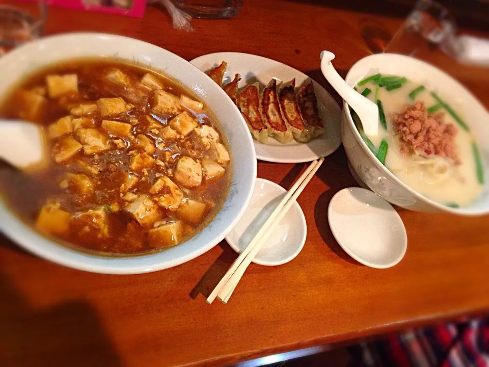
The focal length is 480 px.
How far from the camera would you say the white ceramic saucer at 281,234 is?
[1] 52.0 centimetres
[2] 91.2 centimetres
[1]
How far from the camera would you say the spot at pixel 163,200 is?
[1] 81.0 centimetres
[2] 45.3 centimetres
[2]
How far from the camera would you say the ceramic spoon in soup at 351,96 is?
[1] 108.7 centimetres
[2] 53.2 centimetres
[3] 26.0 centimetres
[2]
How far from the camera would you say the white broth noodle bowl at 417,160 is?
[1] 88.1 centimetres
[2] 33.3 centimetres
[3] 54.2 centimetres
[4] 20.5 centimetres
[3]
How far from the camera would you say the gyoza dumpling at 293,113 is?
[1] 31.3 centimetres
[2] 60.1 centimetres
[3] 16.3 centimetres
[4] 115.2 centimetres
[2]
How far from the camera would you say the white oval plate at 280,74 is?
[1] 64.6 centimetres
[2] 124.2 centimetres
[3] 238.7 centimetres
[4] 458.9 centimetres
[1]
